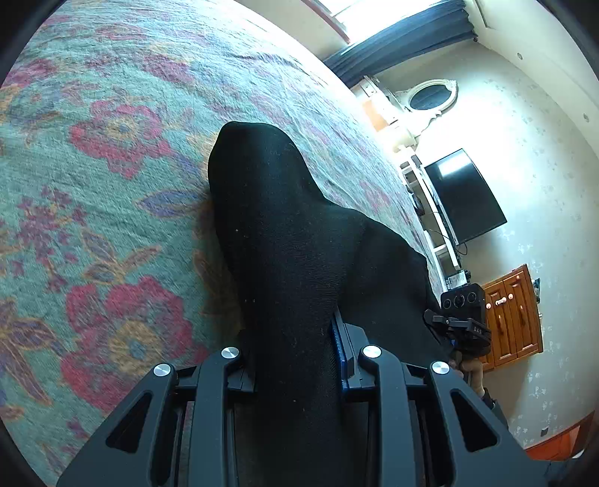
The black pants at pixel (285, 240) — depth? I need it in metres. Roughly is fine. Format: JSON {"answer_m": 0.12}
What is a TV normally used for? Watching shows and films.
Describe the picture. A gripper's dark jaws are at a piece of black cloth lying on a flowery bed cover, with a TV, a wooden cabinet and a blue curtain in the room behind.
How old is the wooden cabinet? Can't tell from the photo.
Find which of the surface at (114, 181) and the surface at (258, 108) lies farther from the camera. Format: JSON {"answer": "surface at (258, 108)"}
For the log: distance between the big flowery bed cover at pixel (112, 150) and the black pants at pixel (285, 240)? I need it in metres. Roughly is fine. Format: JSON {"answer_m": 0.13}
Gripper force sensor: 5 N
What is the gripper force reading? 5 N.
